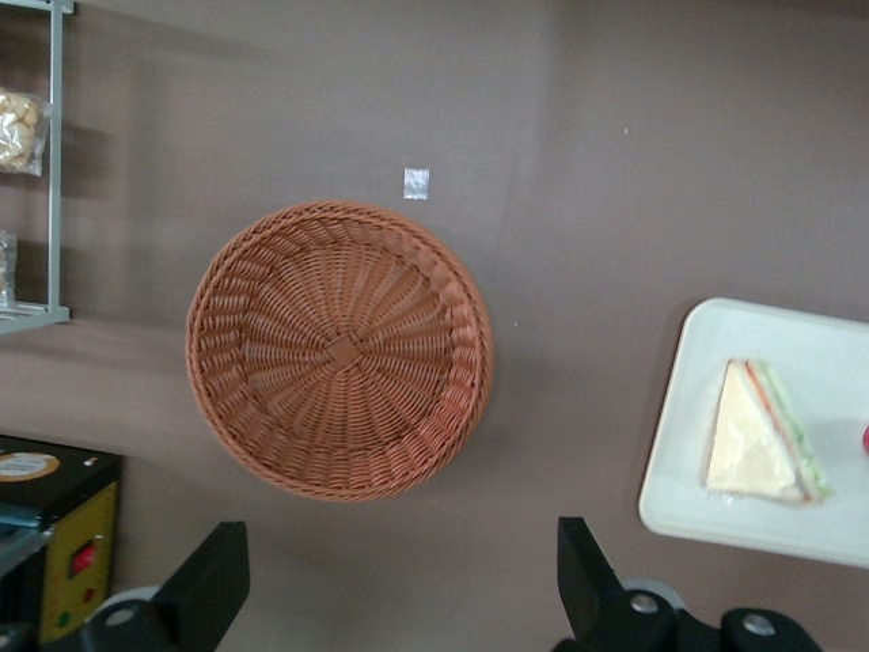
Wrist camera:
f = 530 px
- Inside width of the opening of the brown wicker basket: 0.275 metres
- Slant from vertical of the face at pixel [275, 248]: 31°
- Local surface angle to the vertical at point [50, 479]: 2°
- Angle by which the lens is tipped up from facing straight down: 8°
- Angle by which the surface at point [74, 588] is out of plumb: 3°
